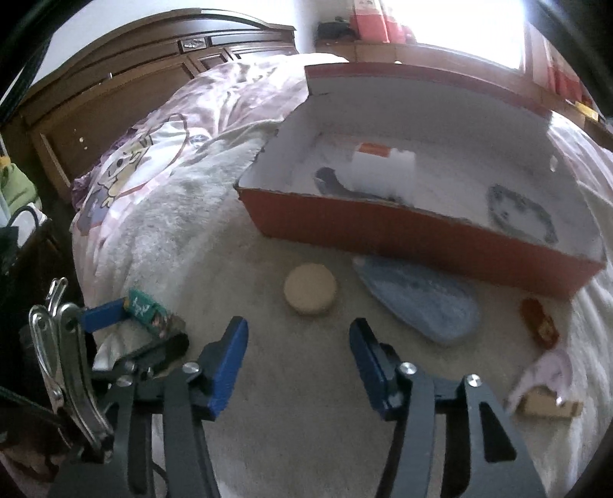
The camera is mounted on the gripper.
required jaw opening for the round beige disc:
33 mm
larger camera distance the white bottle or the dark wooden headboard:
the dark wooden headboard
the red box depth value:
122 mm
